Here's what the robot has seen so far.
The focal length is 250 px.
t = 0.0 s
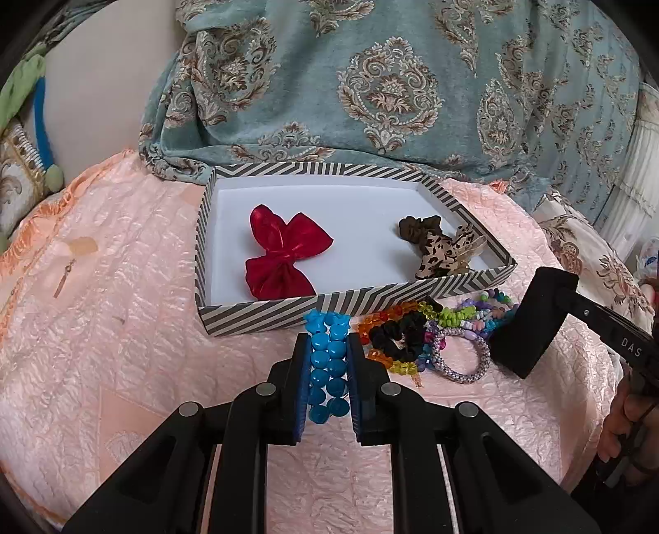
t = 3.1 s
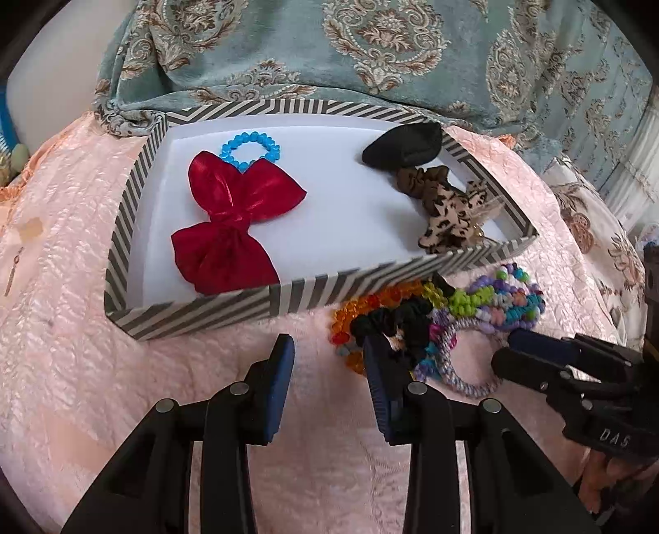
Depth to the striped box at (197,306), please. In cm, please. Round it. 9 cm.
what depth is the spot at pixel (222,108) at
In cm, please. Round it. 20 cm.
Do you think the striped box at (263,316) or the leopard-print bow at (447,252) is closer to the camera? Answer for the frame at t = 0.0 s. The striped box.
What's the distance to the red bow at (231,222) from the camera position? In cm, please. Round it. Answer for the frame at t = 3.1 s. 14 cm.
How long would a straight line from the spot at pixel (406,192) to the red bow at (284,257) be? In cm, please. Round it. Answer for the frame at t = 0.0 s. 28 cm.
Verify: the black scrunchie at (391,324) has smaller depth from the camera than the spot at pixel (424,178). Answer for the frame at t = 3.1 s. Yes.
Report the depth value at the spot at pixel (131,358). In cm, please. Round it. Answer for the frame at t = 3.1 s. 10 cm.
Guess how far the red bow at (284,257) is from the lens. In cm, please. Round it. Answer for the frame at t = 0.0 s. 21 cm.
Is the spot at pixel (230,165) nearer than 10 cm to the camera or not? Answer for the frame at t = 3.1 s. No.
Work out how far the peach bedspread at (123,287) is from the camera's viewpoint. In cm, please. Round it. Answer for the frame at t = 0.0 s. 16 cm.
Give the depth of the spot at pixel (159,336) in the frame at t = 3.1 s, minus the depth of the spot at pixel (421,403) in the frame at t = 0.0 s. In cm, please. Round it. 4 cm.
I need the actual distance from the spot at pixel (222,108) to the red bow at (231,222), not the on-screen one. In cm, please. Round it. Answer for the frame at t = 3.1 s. 17 cm.
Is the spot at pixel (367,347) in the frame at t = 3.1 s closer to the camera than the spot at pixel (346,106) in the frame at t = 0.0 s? Yes.
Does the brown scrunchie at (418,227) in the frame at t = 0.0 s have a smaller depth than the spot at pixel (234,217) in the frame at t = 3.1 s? No.
